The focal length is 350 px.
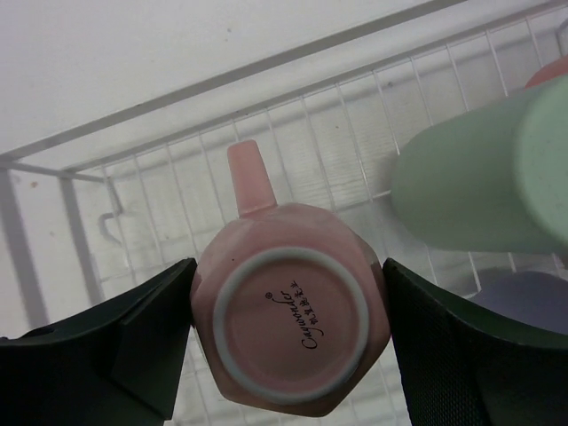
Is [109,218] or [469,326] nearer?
[469,326]

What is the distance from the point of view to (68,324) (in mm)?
80

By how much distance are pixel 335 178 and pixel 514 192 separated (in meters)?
0.180

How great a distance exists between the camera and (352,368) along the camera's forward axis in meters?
0.102

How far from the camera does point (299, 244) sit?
0.099m

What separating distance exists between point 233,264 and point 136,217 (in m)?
0.233

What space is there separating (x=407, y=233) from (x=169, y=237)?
0.201 m

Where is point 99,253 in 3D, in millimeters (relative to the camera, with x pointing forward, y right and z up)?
(306, -169, -31)

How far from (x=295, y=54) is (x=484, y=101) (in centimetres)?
17.6

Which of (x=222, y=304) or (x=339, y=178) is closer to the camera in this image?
(x=222, y=304)

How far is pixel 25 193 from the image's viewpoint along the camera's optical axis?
1.020 feet

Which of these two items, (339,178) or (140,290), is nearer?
(140,290)

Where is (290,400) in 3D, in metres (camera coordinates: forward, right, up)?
(0.103, 0.000, -0.054)

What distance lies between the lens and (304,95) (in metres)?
0.288

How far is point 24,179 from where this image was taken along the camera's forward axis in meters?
0.311

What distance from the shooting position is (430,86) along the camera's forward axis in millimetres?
280

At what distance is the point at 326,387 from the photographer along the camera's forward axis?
0.336 ft
